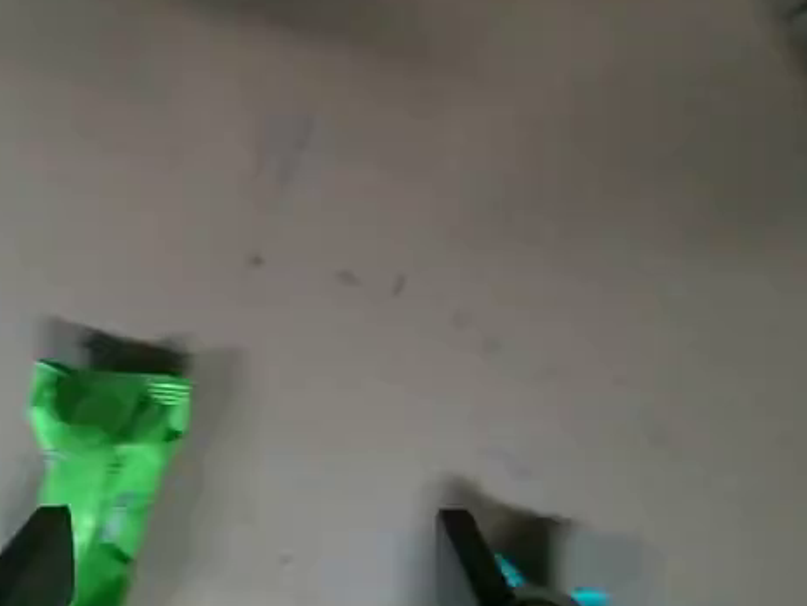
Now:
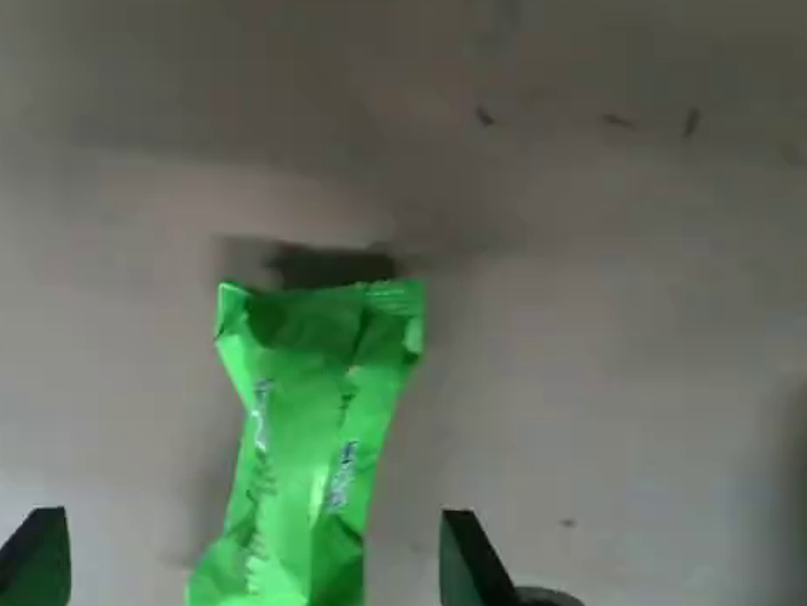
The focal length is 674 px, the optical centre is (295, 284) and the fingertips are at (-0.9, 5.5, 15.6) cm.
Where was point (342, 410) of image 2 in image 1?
[110, 475]
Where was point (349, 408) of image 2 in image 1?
[118, 472]
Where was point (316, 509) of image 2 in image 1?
[85, 543]
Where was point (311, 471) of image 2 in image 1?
[80, 517]
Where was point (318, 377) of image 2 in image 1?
[94, 450]
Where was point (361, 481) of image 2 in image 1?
[135, 519]
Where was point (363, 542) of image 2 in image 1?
[131, 563]
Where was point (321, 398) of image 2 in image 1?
[93, 467]
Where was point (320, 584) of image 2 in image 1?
[85, 596]
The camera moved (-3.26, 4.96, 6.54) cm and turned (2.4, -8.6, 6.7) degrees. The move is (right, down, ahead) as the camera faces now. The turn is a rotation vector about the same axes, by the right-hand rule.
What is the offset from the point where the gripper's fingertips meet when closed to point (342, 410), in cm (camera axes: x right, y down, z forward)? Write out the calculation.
Same point in image 1: (110, 475)
Lens distortion: small
With the camera's turn undone = (110, 475) rotated by (-2.4, 8.6, -6.7) degrees = (238, 515)
Disparity in y = 515 - 410 = 105 px
Pixels from centre = 515 - 284 = 231 px
Depth = (focal length * move down - pixels from centre * move ahead) / disparity = (674 * 4.96 - 231 * 6.54) / 105 = (3343.04 - 1510.74) / 105 = 1832.3 / 105 = 17.5 cm
Right of the camera = (x - centre x) * depth / focal length = (342 - 295) * 17.5 / 674 = 1.2 cm
Down from the camera = (y - centre y) * depth / focal length = (410 - 284) * 17.5 / 674 = 3.3 cm
Offset = (right, down, depth) - fingertips = (1.2, 3.3, 17.5) - (-0.9, 5.5, 15.6) = (2.1, -2.2, 1.9) cm
Between the fingers? no
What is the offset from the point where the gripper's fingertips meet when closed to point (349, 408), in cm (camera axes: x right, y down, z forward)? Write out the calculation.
Same point in image 1: (118, 472)
Lens distortion: small
With the camera's turn undone = (118, 472) rotated by (-2.4, 8.6, -6.7) degrees = (245, 511)
Disparity in x = 245 - 349 = -104 px
Pixels from centre = 245 - 295 = -50 px
Depth = (focal length * move right - pixels from centre * move ahead) / disparity = (674 * (-3.26) - (-50) * 6.54) / (-104) = (-2197.24 - (-327)) / (-104) = -1870.24 / (-104) = 18.0 cm
Right of the camera = (x - centre x) * depth / focal length = (349 - 295) * 18.0 / 674 = 1.4 cm
Down from the camera = (y - centre y) * depth / focal length = (408 - 284) * 18.0 / 674 = 3.3 cm
Offset = (right, down, depth) - fingertips = (1.4, 3.3, 18.0) - (-0.9, 5.5, 15.6) = (2.3, -2.2, 2.4) cm
Between the fingers? no
